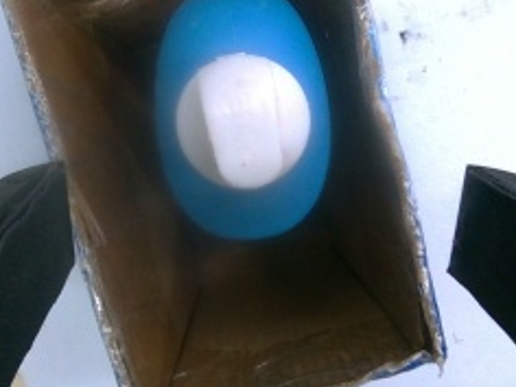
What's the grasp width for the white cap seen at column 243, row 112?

1.2 in.

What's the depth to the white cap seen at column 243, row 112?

4.3 in.

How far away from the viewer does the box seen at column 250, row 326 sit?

8.3 in.

